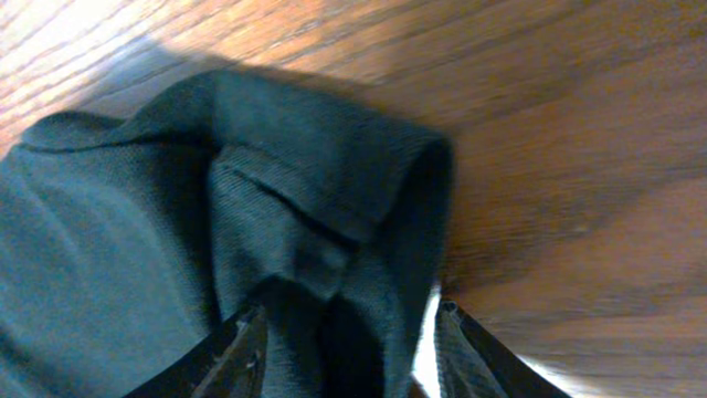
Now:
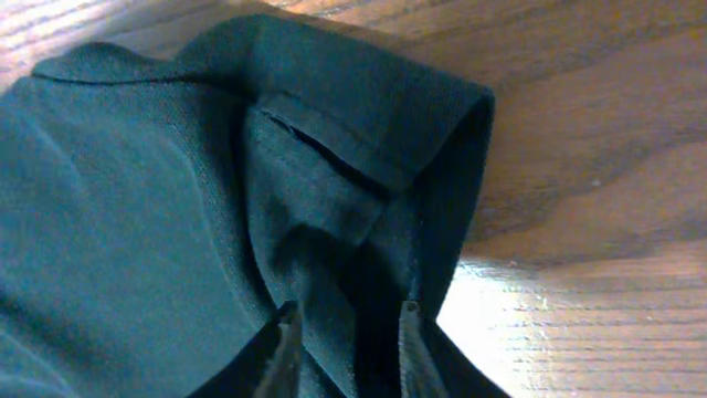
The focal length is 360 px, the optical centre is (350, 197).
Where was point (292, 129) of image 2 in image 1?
[255, 181]
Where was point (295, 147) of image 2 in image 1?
[259, 199]
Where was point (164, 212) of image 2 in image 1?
[143, 266]
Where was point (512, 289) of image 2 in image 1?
hidden
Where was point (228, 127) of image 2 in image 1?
[189, 183]
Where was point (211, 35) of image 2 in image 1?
[169, 95]
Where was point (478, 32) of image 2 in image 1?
[431, 70]
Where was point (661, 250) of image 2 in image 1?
[671, 307]
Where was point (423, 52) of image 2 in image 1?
[377, 95]
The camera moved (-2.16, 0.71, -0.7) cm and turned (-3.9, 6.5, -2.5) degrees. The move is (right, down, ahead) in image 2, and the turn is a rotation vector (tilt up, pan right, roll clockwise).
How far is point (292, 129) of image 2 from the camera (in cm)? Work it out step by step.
Match in image 1: (255, 181)
Lens distortion: small
With the camera's turn undone = (255, 181) rotated by (3.9, -6.5, 2.5) degrees = (210, 150)
Disparity in x = 210 - 292 = -82 px
Pixels from centre = 210 - 350 = -140 px
Depth = (focal length × move right - pixels from centre × move ahead) / disparity = (360 × (-2.16) - (-140) × (-0.7)) / (-82) = (-777.6 - 98) / (-82) = -875.6 / (-82) = 10.7 cm
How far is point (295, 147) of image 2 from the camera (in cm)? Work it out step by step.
Match in image 1: (259, 199)
Lens distortion: small
With the camera's turn undone = (259, 199) rotated by (3.9, -6.5, 2.5) degrees = (214, 169)
Disparity in x = 214 - 295 = -81 px
Pixels from centre = 214 - 350 = -136 px
Depth = (focal length × move right - pixels from centre × move ahead) / disparity = (360 × (-2.16) - (-136) × (-0.7)) / (-81) = (-777.6 - 95.2) / (-81) = -872.8 / (-81) = 10.8 cm
